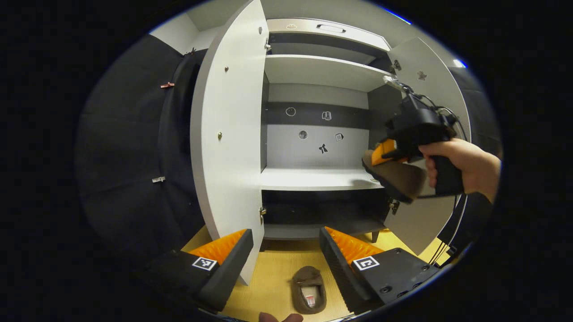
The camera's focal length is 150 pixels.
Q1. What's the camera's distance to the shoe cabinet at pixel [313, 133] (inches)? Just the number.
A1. 24.6

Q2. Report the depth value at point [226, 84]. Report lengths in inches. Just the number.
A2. 5.8

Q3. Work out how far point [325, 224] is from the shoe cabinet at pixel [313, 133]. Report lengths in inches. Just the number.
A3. 17.1

